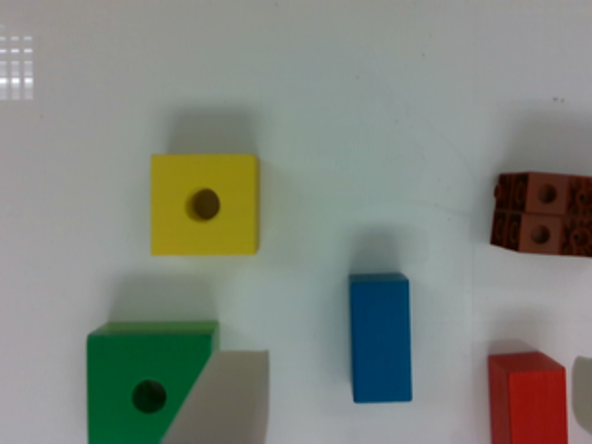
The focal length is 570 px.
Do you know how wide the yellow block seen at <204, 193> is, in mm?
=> 50 mm
